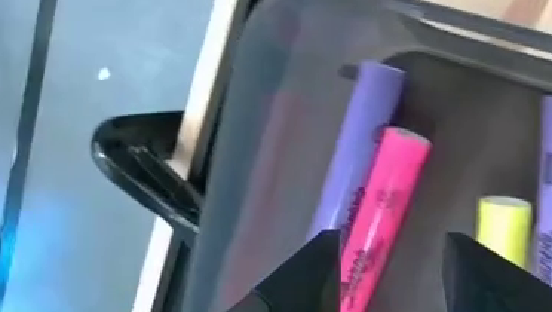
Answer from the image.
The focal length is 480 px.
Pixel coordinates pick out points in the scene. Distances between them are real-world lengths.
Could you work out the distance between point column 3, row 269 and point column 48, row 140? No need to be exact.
It's about 24 inches.
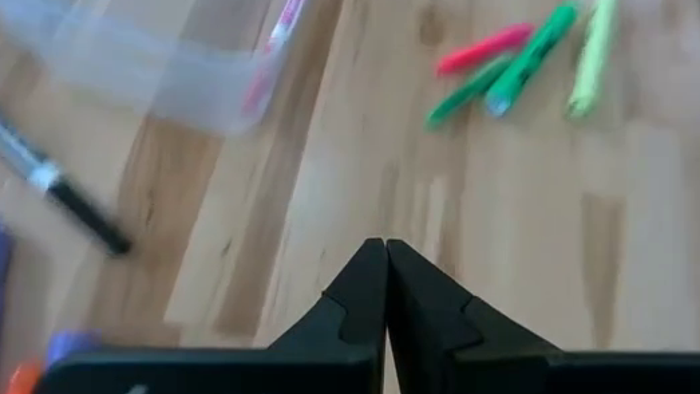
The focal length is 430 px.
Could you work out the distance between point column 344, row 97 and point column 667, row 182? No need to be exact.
It's about 9 inches.
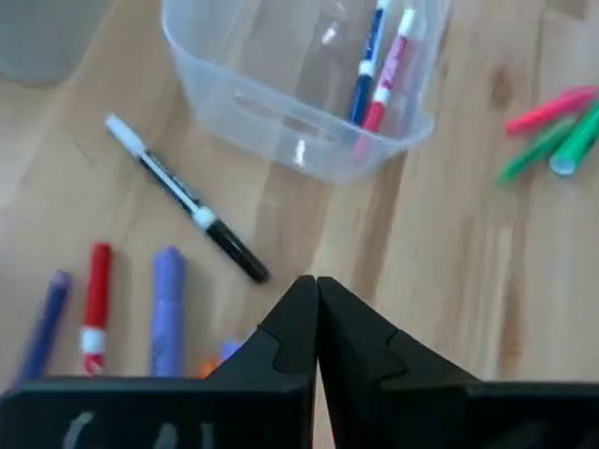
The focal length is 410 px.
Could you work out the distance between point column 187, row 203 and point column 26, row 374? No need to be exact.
It's about 5 inches.
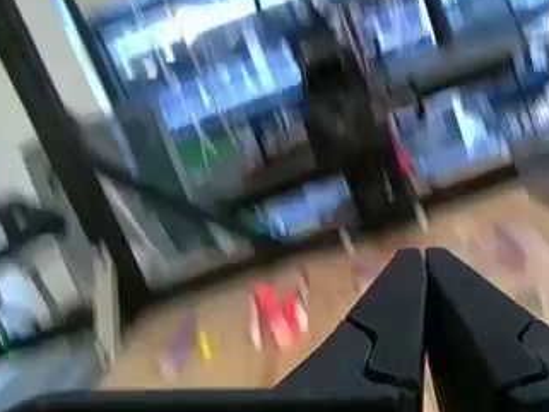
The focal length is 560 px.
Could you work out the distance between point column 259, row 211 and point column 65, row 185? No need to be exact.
It's about 17 inches.
